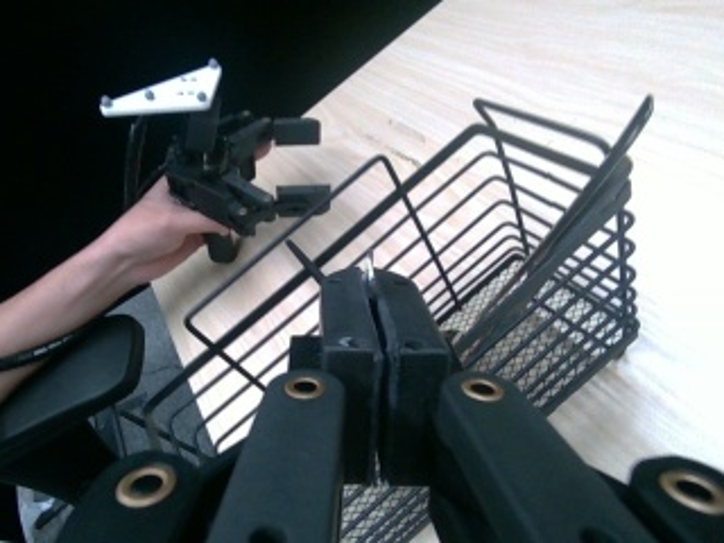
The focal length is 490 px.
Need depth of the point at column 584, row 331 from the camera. 10.7 in.
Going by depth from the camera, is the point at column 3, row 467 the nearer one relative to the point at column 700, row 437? No.
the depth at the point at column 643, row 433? 9.8 in.
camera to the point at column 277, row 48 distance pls 43.4 in.
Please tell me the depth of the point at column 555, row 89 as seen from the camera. 16.4 in.
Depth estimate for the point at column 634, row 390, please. 10.4 in.
